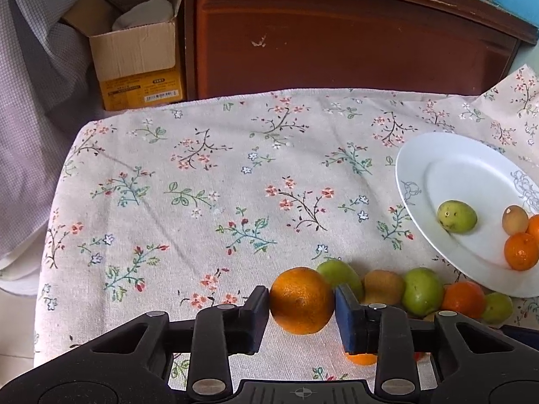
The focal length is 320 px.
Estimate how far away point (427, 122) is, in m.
0.374
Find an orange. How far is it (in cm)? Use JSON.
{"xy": [302, 300], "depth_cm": 14.1}
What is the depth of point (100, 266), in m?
0.191
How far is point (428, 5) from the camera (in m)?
0.281
